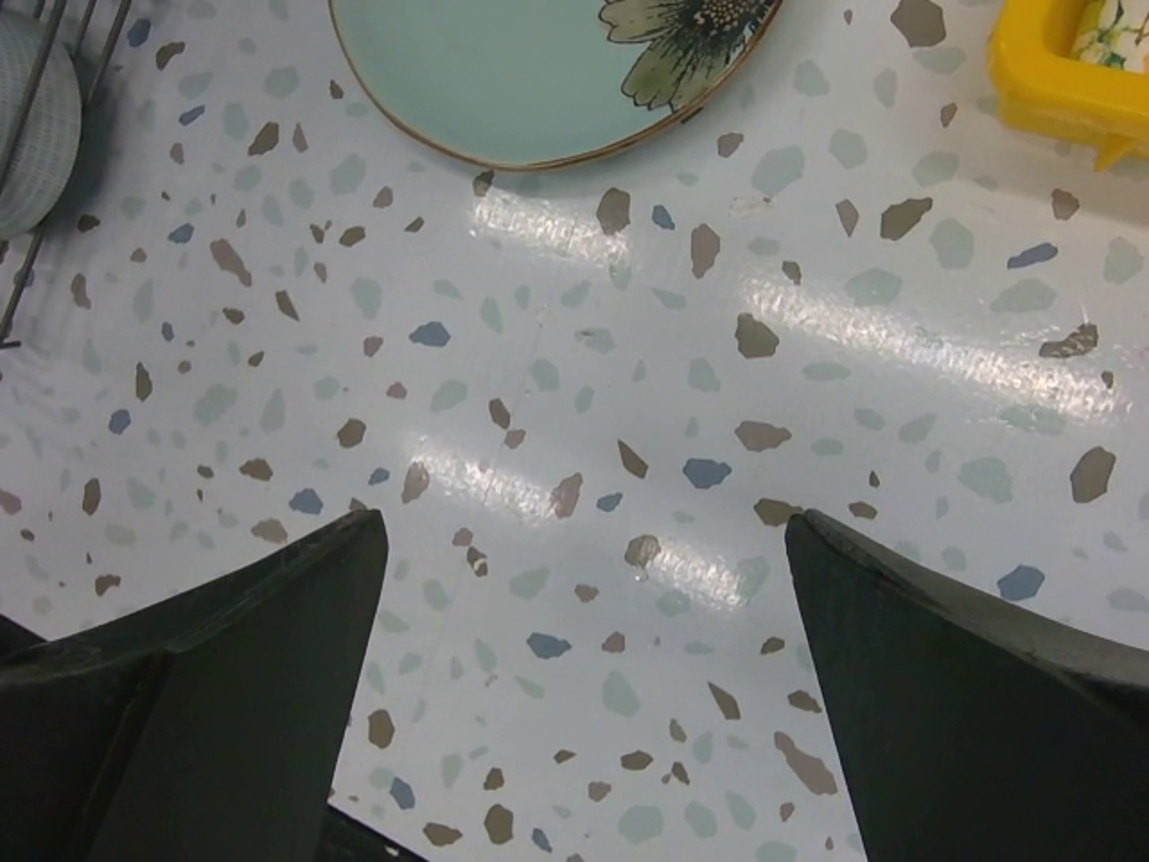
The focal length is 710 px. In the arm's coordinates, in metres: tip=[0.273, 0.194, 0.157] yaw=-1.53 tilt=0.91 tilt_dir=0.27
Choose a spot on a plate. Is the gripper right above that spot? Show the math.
Plate: pixel (512, 85)
Where the gripper would land: (686, 487)
Offset right in the picture: about -0.071 m
Offset up in the picture: about 0.170 m
Picture right, in the arm's axes = (cos(yaw), sin(yaw)) = (cos(-1.53), sin(-1.53)) = (0.041, -0.999)
Picture up, in the arm's axes = (-sin(yaw), cos(yaw)) = (0.999, 0.041)
Move = offset right * picture right + offset up * picture up = -0.071 * (0.041, -0.999) + 0.170 * (0.999, 0.041) = (0.167, 0.078) m
New position = tip + move = (0.273, 0.194) + (0.167, 0.078) = (0.440, 0.272) m
Length of the move = sqrt(0.167^2 + 0.078^2) = 0.184 m
Lined up (within 0.02 m)? 0.184 >= 0.02, so no
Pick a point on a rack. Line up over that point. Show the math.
Rack: pixel (38, 241)
Where the gripper would land: (686, 487)
Offset right in the picture: about -0.325 m
Offset up in the picture: about 0.121 m
Picture right, in the arm's axes = (cos(yaw), sin(yaw)) = (cos(-1.53), sin(-1.53)) = (0.041, -0.999)
Picture up, in the arm's axes = (-sin(yaw), cos(yaw)) = (0.999, 0.041)
Move = offset right * picture right + offset up * picture up = -0.325 * (0.041, -0.999) + 0.121 * (0.999, 0.041) = (0.108, 0.330) m
New position = tip + move = (0.273, 0.194) + (0.108, 0.330) = (0.381, 0.524) m
Length of the move = sqrt(0.108^2 + 0.330^2) = 0.347 m
Already lined up (within 0.02 m)? 0.347 >= 0.02, so no
